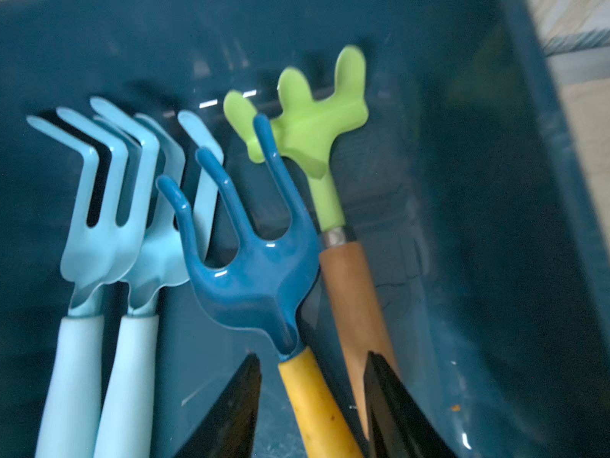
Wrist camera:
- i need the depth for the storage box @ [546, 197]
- Approximately 2.9 inches.
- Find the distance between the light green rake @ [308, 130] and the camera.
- 5.0 inches.
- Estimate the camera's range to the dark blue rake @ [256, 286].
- Approximately 5.3 inches.
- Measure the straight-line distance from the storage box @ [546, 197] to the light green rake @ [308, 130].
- Estimated: 3.7 inches.
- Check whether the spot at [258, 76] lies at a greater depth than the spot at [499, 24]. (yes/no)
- yes
